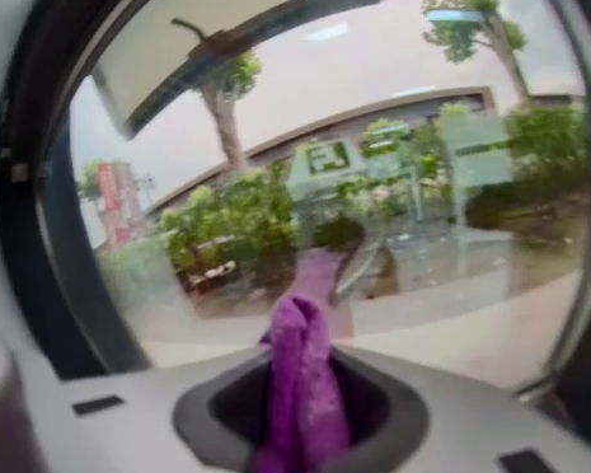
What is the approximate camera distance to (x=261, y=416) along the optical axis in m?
0.071

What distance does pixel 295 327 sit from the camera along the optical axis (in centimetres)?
8.9

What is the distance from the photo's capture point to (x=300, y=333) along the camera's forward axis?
0.290 ft

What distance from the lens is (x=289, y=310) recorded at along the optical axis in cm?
9.4

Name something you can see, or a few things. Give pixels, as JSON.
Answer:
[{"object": "glass", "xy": [426, 212]}, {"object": "cloth", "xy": [303, 352]}]

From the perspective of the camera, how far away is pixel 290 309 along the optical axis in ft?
0.310
